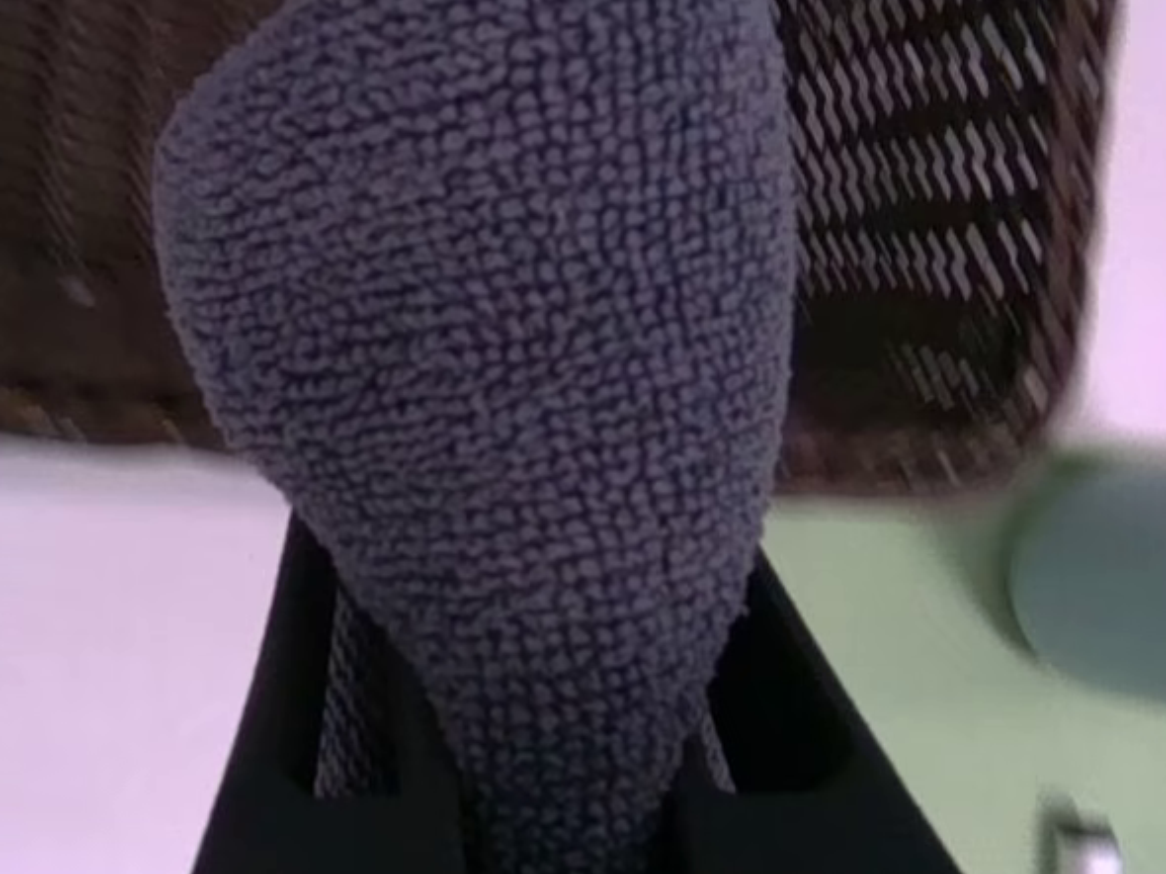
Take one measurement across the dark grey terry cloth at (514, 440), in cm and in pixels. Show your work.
Physical size ≈ 3.6 cm
Edge pixels: (257, 465), (782, 414)
Size in the image = sqrt((782 - 257)^2 + (465 - 414)^2) = 527 px
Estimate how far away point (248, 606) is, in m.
0.32
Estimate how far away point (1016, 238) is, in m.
0.28
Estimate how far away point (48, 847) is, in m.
0.31
